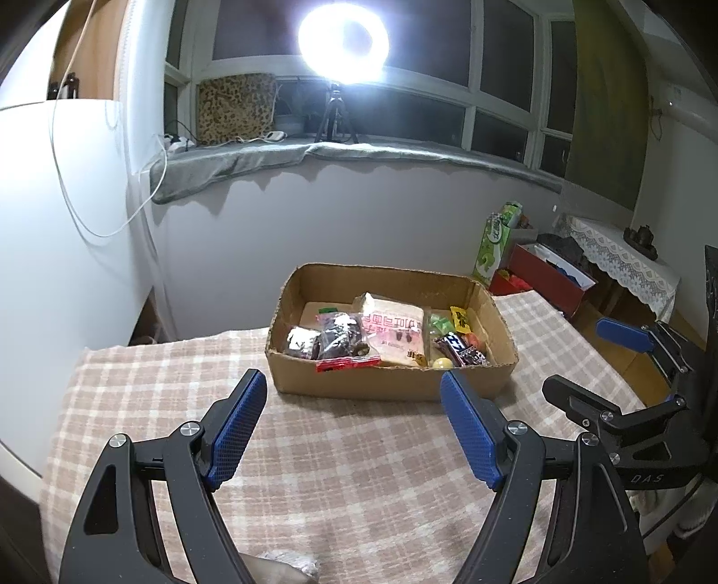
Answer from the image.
Input: Which is farther away in this picture, the spot at pixel [409, 362] or the spot at pixel [478, 89]?
a: the spot at pixel [478, 89]
b: the spot at pixel [409, 362]
Output: a
Input: Work out how far the spot at pixel [385, 150] is from the camera's viewpoint.
a: 654 millimetres
b: 436 millimetres
Output: a
Input: Quick one: depth of the spot at pixel [333, 414]?
a: 259 millimetres
b: 444 millimetres
c: 151 millimetres
d: 88 millimetres
Output: a
Input: The spot at pixel [580, 275] vs the spot at pixel [481, 109], which is nearer the lens?
a: the spot at pixel [580, 275]
b: the spot at pixel [481, 109]
Output: a
Input: how far away is the spot at pixel [238, 263] from the camera in this shot
a: 2568 millimetres
b: 1341 millimetres
c: 700 millimetres
Output: c
